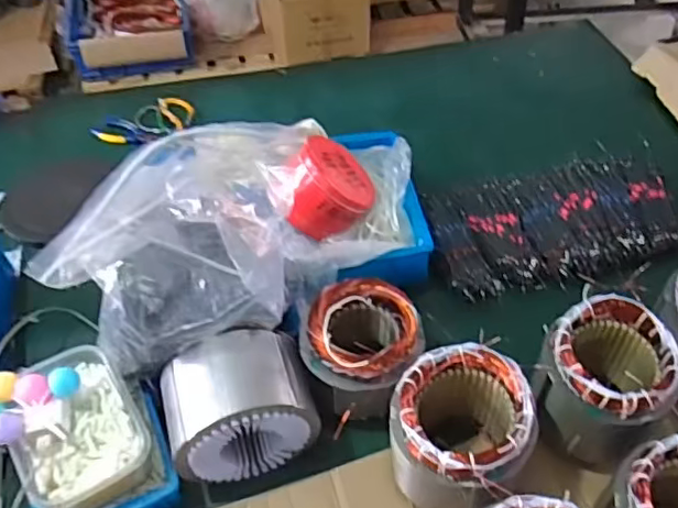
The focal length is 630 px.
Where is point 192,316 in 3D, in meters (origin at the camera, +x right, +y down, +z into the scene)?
(-0.154, 0.067, 0.702)

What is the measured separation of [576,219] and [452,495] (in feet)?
1.642

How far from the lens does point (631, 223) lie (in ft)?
3.180

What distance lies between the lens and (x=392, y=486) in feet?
2.407

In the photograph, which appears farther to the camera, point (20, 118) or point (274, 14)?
point (274, 14)

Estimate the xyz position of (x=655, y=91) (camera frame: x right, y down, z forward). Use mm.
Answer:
(663, -341, 1247)

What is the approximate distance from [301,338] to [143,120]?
69.0 centimetres

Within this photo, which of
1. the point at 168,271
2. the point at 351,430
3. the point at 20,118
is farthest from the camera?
the point at 20,118

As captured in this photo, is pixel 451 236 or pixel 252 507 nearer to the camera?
pixel 252 507

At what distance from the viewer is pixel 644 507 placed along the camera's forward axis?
55.0cm

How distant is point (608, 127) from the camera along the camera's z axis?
45.91 inches

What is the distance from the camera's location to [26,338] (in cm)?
90.9

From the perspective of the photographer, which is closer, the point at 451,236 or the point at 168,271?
the point at 168,271

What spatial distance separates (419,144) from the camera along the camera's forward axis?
1.242 meters

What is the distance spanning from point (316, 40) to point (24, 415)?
2246 millimetres

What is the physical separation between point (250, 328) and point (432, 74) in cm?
90.4

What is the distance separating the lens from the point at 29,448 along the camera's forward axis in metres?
0.692

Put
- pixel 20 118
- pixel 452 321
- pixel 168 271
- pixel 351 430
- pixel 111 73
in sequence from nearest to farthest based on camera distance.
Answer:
1. pixel 168 271
2. pixel 351 430
3. pixel 452 321
4. pixel 20 118
5. pixel 111 73

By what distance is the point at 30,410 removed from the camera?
701mm

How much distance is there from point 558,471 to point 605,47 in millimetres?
1063

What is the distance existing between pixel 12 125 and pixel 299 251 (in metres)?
0.783

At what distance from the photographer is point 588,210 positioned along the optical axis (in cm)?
98.3

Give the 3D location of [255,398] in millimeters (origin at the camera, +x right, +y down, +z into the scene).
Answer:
(-85, 153, 678)
